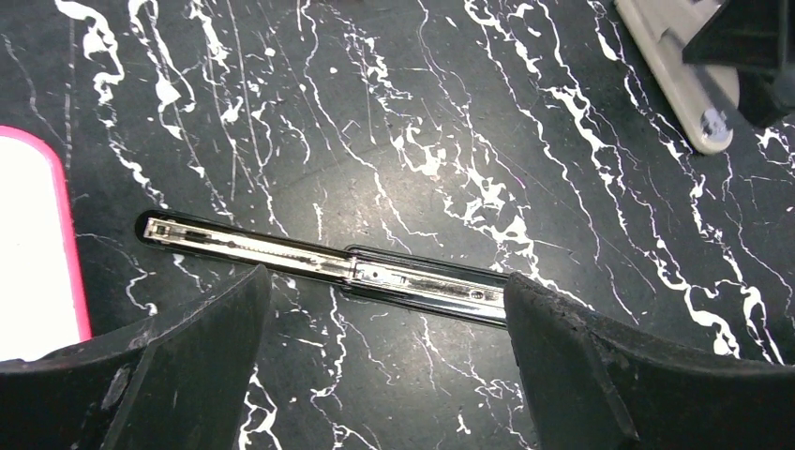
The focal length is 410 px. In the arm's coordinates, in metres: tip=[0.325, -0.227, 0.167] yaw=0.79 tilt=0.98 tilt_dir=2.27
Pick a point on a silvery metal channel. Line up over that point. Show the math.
Silvery metal channel: at (328, 267)
Going straight down, the gripper lands at: (363, 273)
Offset right in the image ≈ -0.023 m
Offset up in the image ≈ 0.003 m
Image right, in the arm's axes = (cos(yaw), sin(yaw)) = (cos(0.79), sin(0.79)) = (0.704, 0.710)
Image up, in the arm's axes = (-sin(yaw), cos(yaw)) = (-0.710, 0.704)
Move = offset right * image right + offset up * image up = -0.023 * (0.704, 0.710) + 0.003 * (-0.710, 0.704) = (-0.018, -0.014) m
Target = tip + move = (0.325, -0.227) + (-0.018, -0.014) = (0.307, -0.241) m
Distance to move = sqrt((-0.018)^2 + (-0.014)^2) = 0.023 m
Already lined up (within 0.02 m)? 0.023 >= 0.02, so no
